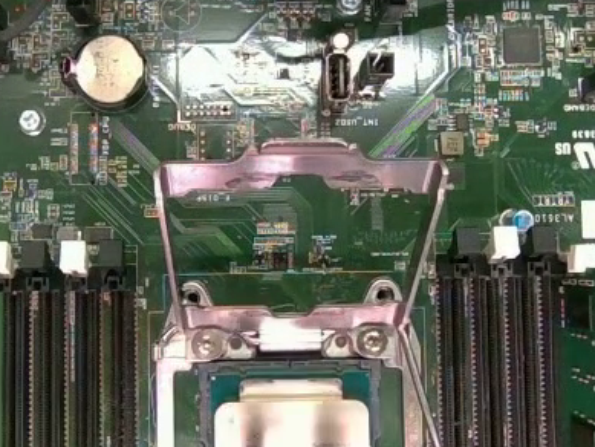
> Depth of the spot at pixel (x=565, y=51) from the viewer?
18.8 cm, roughly.
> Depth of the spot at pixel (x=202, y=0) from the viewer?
18.0 cm, roughly.
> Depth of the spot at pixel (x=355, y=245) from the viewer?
17.9 cm, roughly.
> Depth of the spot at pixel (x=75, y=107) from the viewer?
17.5 cm, roughly.
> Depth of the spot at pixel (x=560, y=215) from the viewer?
18.5 cm, roughly.
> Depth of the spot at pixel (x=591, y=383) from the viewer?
16.1 cm, roughly.
